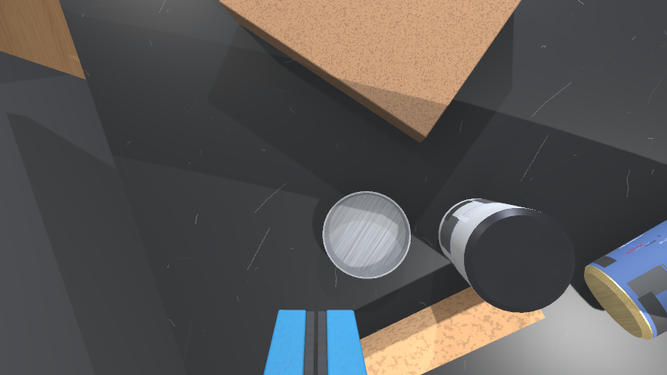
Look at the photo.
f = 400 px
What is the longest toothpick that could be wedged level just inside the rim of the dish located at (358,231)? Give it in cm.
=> 7.6
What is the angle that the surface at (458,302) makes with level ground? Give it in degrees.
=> 90
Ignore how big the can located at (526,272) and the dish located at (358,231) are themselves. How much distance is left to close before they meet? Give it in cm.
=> 2.6
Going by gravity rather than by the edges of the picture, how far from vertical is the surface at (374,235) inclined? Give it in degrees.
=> 90
